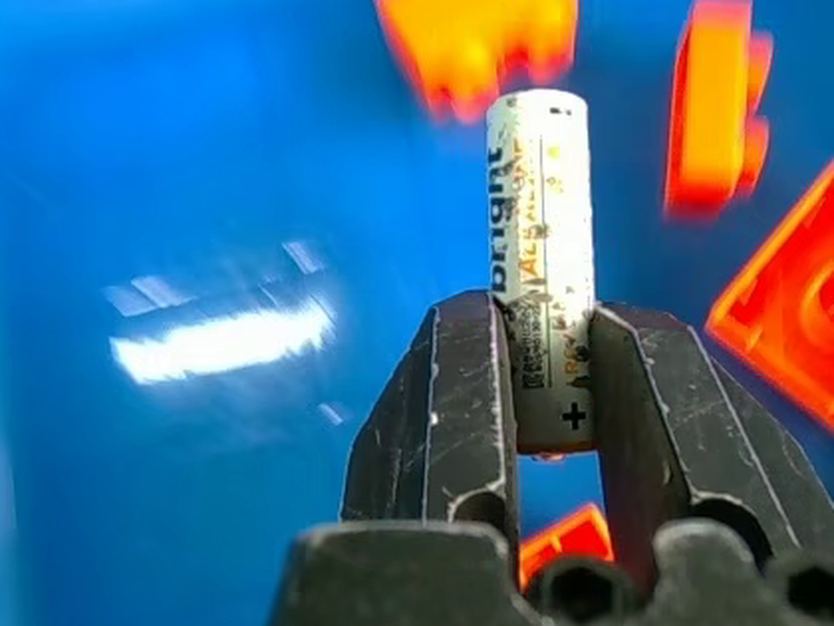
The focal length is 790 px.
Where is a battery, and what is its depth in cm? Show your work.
Position in the image: (539, 128)
Opposite edges: (535, 90), (549, 451)
Span in pixels = √((549 - 535)² + (451 - 90)²) = 361 px
Physical span ≈ 5.0 cm
Distance = focal length × physical span / span in pixels = 790 × 5.0 / 361 = 10.9 cm
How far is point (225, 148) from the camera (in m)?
0.16
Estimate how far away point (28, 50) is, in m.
0.17
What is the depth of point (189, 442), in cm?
15.4
